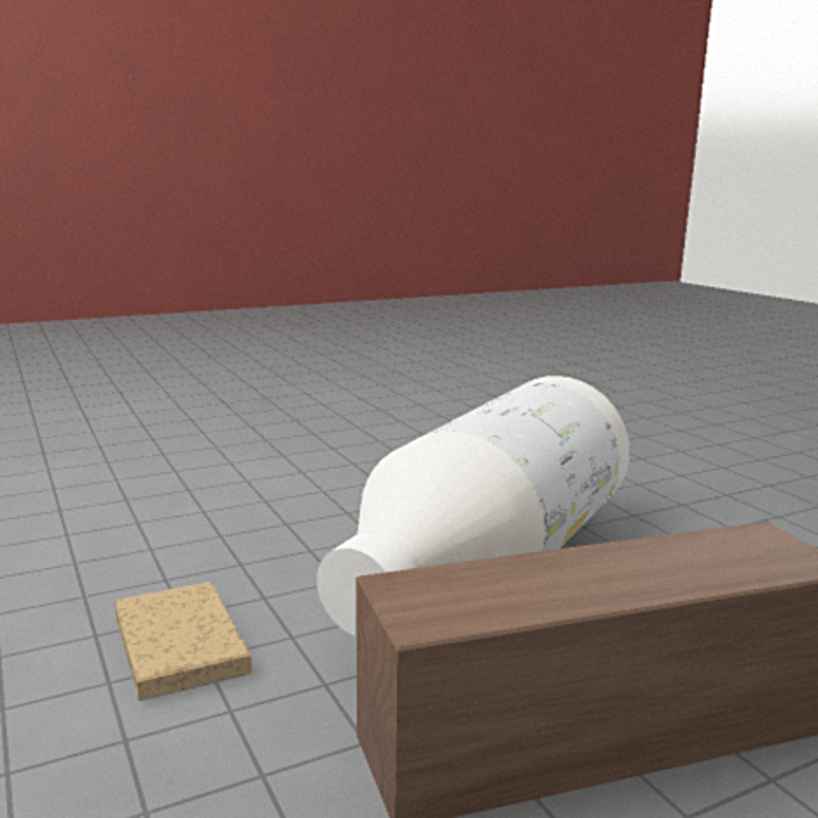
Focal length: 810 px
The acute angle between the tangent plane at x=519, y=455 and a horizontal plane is 36 deg.
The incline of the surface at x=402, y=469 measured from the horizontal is 36 deg.
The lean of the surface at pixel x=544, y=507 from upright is 18 deg.
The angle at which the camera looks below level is 16 deg.
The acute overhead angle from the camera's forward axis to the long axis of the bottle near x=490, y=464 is 31 deg.
